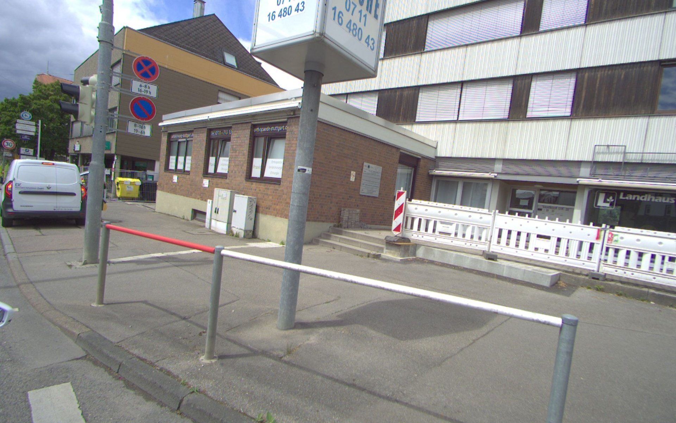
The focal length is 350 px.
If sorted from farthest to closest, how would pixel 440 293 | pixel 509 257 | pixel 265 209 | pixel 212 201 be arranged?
pixel 212 201, pixel 265 209, pixel 509 257, pixel 440 293

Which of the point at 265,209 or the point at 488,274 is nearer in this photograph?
the point at 488,274

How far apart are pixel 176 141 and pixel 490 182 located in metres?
13.9

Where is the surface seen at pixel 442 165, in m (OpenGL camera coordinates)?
(4.36, 2.24, -14.69)

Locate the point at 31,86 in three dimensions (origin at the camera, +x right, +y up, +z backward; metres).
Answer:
(-33.00, 13.86, -37.26)

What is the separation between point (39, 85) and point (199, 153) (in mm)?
37083

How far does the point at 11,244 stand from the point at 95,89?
4.05 m

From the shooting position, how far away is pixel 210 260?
7.12 metres

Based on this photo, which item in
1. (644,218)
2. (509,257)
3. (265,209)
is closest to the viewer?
(509,257)

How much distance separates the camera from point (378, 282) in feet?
20.8

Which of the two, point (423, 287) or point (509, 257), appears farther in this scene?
point (509, 257)

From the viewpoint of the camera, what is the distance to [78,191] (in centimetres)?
986

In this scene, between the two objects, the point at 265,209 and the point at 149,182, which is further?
the point at 149,182

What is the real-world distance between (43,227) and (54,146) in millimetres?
34419

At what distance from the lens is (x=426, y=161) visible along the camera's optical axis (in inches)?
564

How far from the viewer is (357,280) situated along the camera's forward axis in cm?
641

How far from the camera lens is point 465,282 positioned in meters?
6.91

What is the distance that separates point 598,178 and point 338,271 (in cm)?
959

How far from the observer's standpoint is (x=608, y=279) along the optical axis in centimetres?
768

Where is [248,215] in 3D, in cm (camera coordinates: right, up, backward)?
(-281, 15, -1075)

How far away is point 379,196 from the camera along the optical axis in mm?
12332

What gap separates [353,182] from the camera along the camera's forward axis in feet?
37.1

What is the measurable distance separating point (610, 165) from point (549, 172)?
1.70 meters
